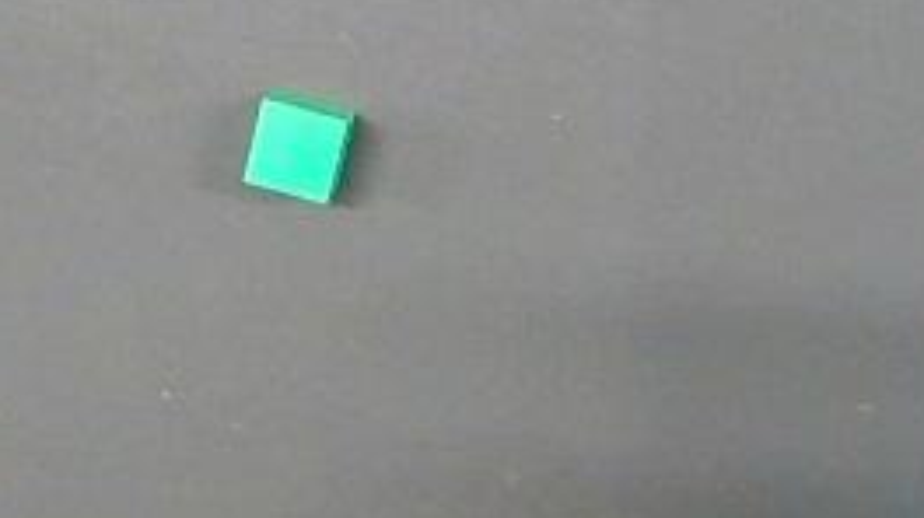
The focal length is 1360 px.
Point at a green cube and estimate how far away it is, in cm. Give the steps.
Pixel: (299, 155)
Edges: (288, 198), (313, 100)
Size in pixels = √((313 - 288)² + (198 - 100)²) = 101 px
Real size ≈ 4.1 cm
Depth = focal length × real size / size in pixels = 1360 × 4.1 / 101 = 55.2 cm
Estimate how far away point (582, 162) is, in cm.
56.9
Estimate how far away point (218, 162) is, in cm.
57.8
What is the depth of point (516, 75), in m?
0.561
